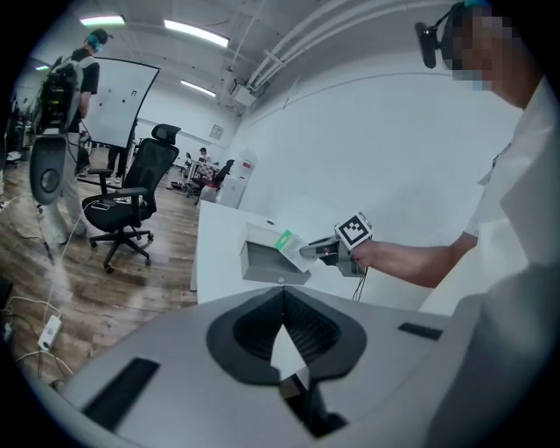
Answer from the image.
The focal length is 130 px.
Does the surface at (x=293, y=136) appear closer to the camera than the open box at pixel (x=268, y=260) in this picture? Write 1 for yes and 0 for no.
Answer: 0
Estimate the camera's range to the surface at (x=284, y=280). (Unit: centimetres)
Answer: 41.7 cm.
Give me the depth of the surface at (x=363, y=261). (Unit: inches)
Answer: 11.3 in.
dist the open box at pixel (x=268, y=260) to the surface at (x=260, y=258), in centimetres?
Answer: 2.9 cm.
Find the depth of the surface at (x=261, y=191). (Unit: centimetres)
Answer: 145.7 cm.
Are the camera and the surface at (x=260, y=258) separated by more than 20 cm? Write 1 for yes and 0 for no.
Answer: 1
